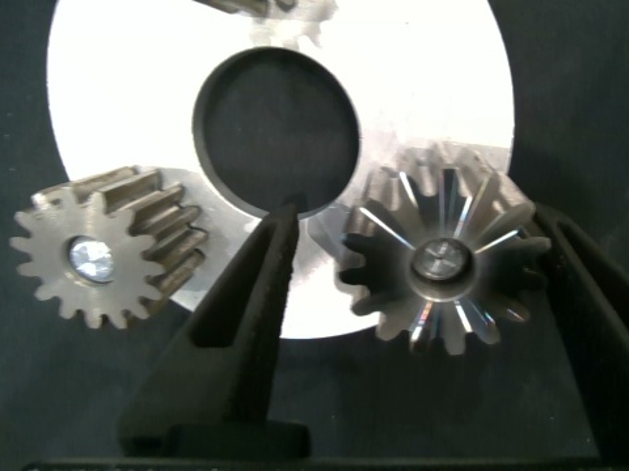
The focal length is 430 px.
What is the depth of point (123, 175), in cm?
12.3
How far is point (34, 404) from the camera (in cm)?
18.2
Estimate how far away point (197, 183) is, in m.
0.132
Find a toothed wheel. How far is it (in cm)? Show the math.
Location: (110, 246)
Edges: (91, 178), (131, 318)
Apparent span = √((131 - 91)² + (318 - 178)²) = 146 px
Actual span ≈ 4.0 cm
Depth = focal length · actual span / apparent span = 430 · 4.0 / 146 = 11.8 cm
